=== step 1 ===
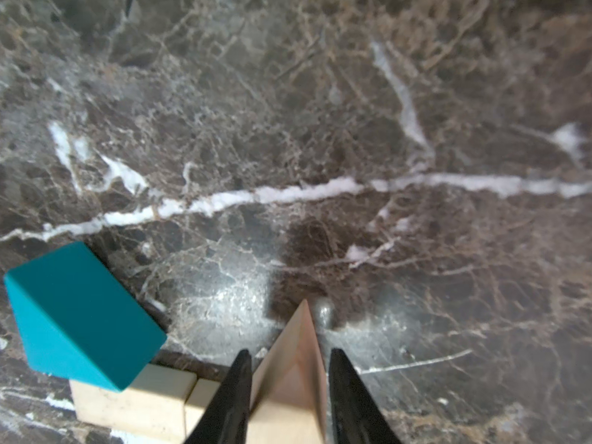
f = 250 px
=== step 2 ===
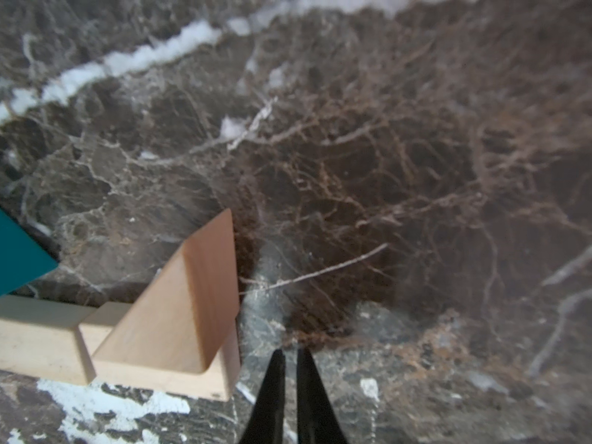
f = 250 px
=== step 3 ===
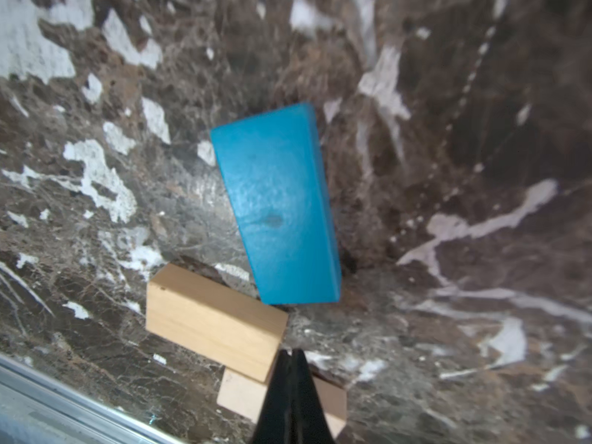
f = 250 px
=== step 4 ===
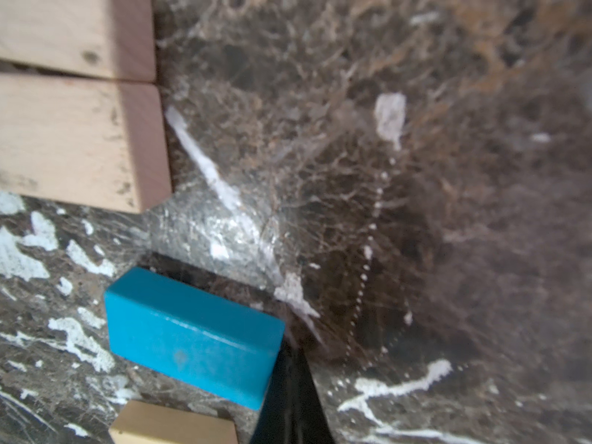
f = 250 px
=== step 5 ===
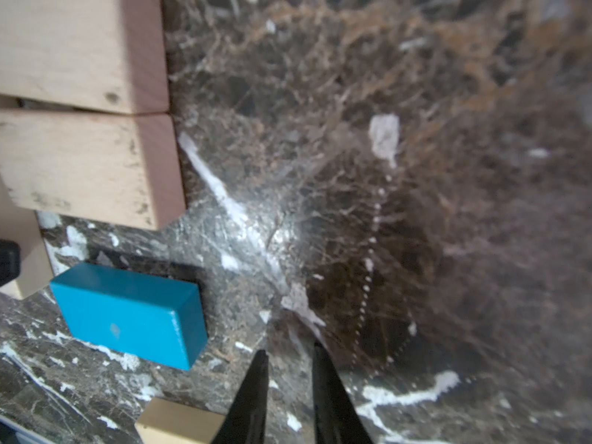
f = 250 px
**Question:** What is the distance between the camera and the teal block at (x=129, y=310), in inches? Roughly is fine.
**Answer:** 4

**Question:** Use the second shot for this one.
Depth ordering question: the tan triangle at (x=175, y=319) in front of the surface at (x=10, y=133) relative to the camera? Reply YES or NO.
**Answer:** YES.

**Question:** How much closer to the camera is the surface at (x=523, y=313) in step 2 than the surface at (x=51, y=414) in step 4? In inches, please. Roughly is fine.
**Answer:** 3

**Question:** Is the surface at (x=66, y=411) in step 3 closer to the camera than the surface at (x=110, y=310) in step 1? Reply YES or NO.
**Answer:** NO.

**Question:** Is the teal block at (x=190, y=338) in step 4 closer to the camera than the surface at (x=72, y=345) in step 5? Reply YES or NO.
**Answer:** YES.

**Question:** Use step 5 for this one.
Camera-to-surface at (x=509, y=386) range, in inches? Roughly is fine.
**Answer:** 3

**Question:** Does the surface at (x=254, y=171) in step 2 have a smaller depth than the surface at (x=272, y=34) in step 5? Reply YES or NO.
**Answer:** NO.

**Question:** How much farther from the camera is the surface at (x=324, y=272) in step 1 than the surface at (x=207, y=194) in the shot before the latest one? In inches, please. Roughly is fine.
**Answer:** 1

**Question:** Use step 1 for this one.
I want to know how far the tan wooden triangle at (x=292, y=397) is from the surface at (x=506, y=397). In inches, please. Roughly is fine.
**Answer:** 4

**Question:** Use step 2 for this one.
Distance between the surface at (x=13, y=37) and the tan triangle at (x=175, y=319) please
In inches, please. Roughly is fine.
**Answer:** 4

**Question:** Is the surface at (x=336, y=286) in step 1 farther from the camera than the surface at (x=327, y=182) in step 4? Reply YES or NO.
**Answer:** YES.

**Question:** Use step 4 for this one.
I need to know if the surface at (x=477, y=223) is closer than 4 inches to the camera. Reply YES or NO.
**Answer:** YES.

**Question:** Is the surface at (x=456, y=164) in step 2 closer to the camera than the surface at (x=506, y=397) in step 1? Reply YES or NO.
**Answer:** YES.

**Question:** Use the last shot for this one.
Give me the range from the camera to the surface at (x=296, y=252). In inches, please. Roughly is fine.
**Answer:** 3

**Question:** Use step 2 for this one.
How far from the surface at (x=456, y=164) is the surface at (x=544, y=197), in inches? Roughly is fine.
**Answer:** 1

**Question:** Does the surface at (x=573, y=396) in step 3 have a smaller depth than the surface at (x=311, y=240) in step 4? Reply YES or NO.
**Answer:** NO.

